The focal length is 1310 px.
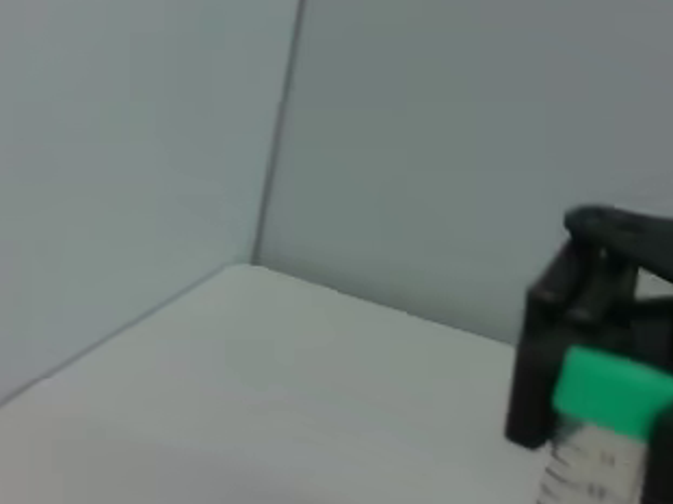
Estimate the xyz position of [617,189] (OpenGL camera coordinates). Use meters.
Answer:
(0.177, 0.040, -0.847)

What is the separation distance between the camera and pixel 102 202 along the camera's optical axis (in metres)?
0.690

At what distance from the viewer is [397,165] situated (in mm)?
887

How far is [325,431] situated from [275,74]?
26.7cm

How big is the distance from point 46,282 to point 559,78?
1.183 feet

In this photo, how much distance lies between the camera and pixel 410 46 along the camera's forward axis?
86.2 cm

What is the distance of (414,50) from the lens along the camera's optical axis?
86.2 centimetres

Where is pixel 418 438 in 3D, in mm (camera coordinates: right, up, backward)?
(45, -102, -728)

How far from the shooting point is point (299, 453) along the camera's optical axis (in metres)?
0.682

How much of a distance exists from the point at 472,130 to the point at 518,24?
0.075 metres

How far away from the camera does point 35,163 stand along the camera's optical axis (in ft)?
2.004

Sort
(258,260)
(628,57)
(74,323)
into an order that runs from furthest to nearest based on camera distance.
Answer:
(258,260)
(628,57)
(74,323)

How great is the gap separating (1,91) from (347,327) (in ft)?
1.161

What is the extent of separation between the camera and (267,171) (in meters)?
0.915

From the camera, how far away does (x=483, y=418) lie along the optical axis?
0.770m

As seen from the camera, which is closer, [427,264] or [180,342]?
[180,342]

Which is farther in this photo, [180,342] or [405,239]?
[405,239]

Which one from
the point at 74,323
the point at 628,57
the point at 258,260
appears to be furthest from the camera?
the point at 258,260

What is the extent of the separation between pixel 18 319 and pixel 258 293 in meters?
0.257

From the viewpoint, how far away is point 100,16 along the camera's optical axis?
624mm

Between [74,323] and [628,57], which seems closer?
[74,323]

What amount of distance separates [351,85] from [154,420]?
0.302m

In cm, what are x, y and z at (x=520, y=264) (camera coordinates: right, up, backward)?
(12.1, -0.8, -88.1)
